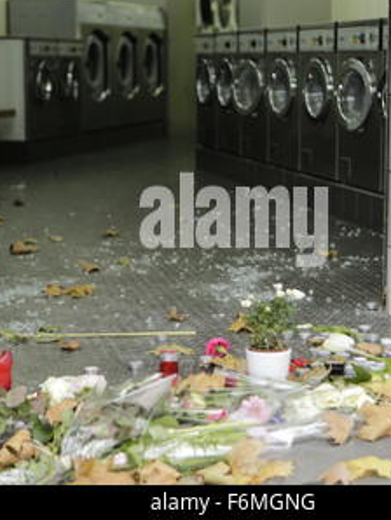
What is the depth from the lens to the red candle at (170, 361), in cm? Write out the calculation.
Edges: (169, 350), (169, 376)
Actual size across the line of sight ≈ 7.8 cm
Apparent size = 376 - 350 = 26 px
Focal length ≈ 1110 px
Depth = focal length * actual size / apparent size = 1110 * 7.8 / 26 = 333.0 cm
